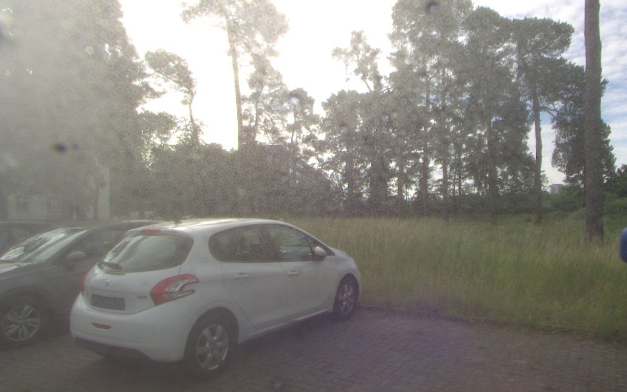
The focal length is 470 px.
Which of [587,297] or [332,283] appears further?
[587,297]

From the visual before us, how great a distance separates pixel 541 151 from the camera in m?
42.1

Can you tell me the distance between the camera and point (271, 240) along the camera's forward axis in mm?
5488

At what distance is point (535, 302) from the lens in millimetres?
6373

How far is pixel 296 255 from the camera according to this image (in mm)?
5833

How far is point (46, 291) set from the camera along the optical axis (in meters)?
6.12

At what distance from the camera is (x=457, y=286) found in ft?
25.0

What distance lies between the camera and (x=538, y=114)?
42350 millimetres

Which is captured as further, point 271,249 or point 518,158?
point 518,158

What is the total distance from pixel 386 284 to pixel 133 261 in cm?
453

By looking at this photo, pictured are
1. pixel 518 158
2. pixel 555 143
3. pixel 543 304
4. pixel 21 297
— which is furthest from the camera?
pixel 518 158

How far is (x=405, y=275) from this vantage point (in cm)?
896

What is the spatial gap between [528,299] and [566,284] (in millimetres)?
1298

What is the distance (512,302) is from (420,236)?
17.5 feet

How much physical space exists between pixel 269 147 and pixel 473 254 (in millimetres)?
57161

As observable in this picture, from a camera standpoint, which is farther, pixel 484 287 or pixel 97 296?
pixel 484 287

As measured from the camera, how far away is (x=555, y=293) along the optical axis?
23.8 ft

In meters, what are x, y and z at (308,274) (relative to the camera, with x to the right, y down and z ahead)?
(-0.06, 0.95, 5.83)

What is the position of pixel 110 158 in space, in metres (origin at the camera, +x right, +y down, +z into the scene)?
(-13.88, -2.45, 33.50)

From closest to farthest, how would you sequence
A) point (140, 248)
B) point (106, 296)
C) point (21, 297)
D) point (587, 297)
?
1. point (106, 296)
2. point (140, 248)
3. point (21, 297)
4. point (587, 297)

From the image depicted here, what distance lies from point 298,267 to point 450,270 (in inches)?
158

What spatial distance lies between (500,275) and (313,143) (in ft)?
167

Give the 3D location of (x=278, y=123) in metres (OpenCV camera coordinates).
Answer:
(-4.48, -9.07, 62.37)
